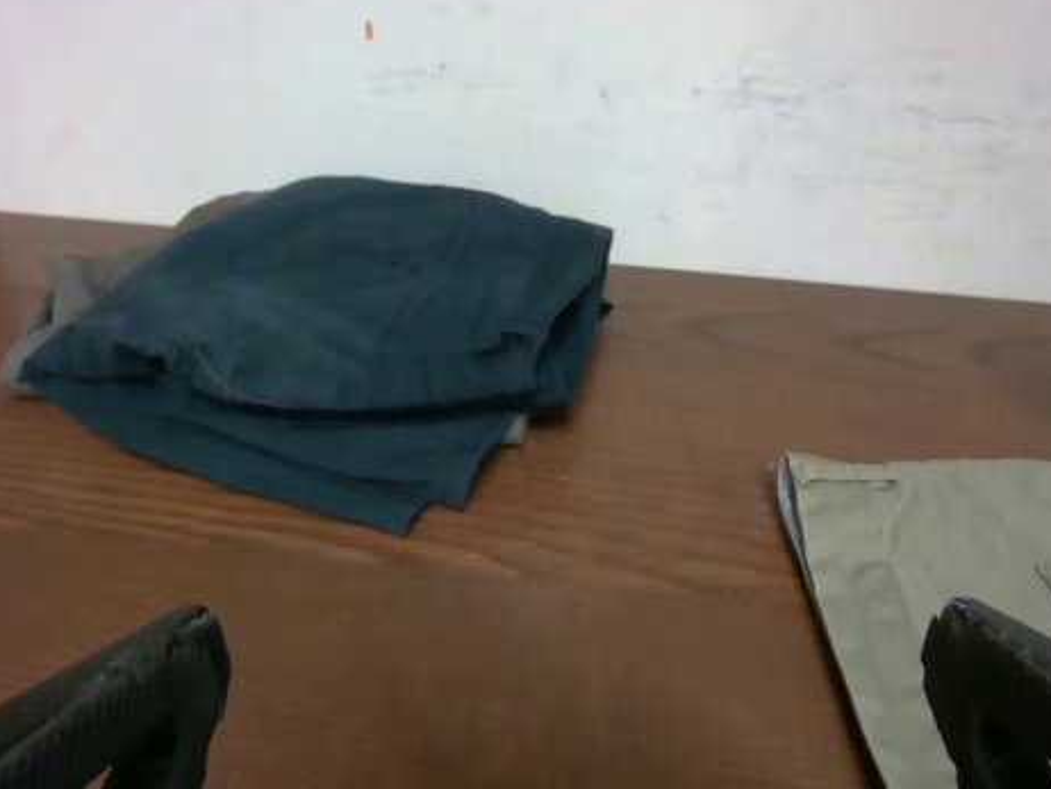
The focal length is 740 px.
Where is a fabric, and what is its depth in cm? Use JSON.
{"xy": [328, 346], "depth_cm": 39.0}
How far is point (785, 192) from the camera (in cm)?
57.7
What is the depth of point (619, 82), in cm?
54.6
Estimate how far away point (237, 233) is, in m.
0.46
